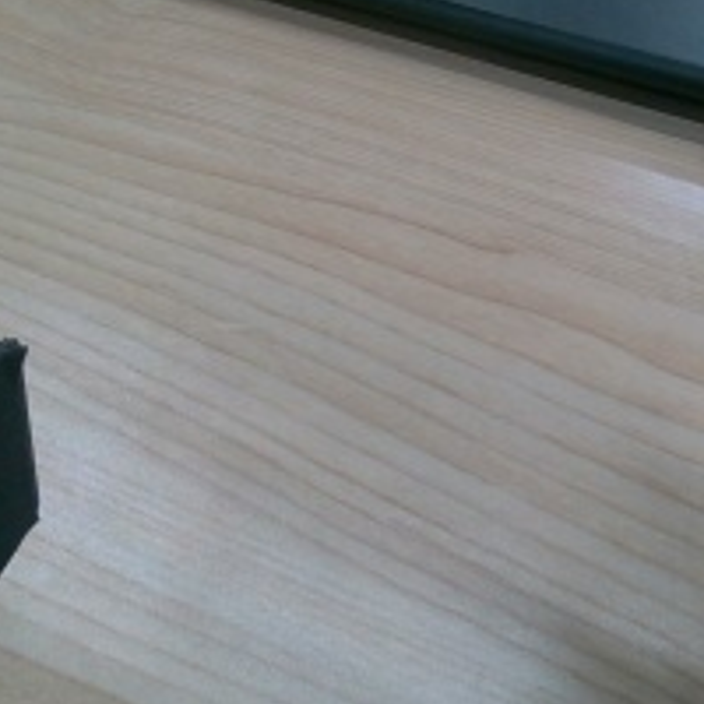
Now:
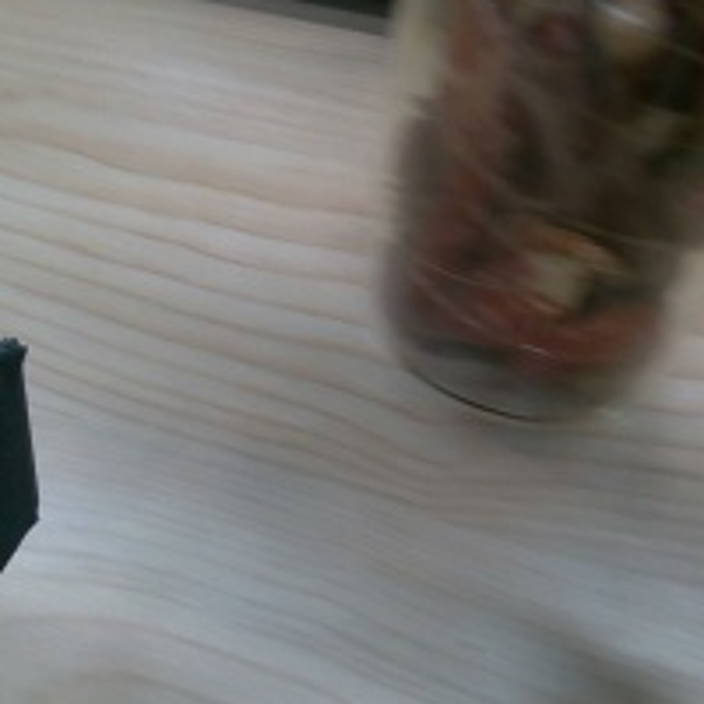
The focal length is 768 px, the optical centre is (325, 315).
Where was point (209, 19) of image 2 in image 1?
[691, 163]
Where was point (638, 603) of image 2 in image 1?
out of view
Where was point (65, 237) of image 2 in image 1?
[638, 469]
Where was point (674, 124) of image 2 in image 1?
out of view
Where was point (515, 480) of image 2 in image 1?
out of view
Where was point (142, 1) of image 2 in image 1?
[605, 131]
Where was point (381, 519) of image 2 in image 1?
out of view
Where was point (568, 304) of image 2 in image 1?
out of view
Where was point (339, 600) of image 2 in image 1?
out of view
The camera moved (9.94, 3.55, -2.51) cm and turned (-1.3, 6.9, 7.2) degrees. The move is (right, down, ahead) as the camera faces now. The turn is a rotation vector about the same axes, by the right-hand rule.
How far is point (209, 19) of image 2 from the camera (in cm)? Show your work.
In image 1: (691, 163)
Lens distortion: small
Without the rotation = (691, 163) rotated by (1.3, -6.9, -7.2) degrees = (563, 115)
Shift in x = 563 - 209 = 354 px
Pixels from centre = 563 - 325 = 238 px
Depth = (focal length * move right - pixels from centre * move ahead) / shift = (768 * 9.94 - 238 * (-2.51)) / 354 = (7633.92 - (-597.38)) / 354 = 8231.3 / 354 = 23.3 cm
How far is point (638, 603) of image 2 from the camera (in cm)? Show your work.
In image 1: out of view, so can't triangulate
Depth ≈ 12.0 cm
